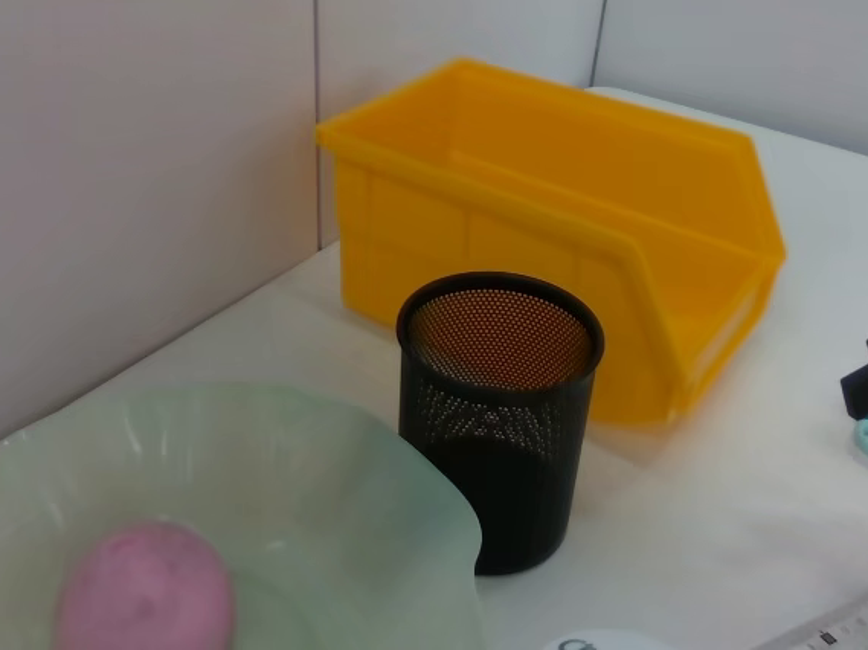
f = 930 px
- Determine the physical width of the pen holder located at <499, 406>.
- 7.5 cm
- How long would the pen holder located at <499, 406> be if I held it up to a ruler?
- 12.8 cm
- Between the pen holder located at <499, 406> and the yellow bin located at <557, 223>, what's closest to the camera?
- The pen holder
